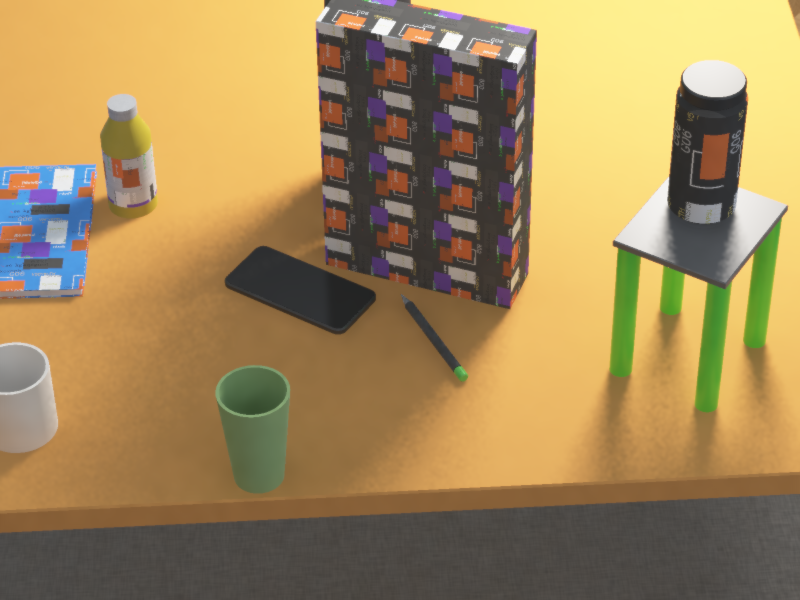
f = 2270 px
What's the camera depth reading for the spot at pixel (x=502, y=74) (meters)? 2.10
how far the spot at pixel (x=623, y=438) from the spot at pixel (x=502, y=74)
In meters, please. 0.36
Distance between the cup seen at (x=255, y=425) and the jar seen at (x=707, y=142) please
In meters, please. 0.48
What's the z-distance of the pen seen at (x=435, y=339) from the camera (meters)? 2.25
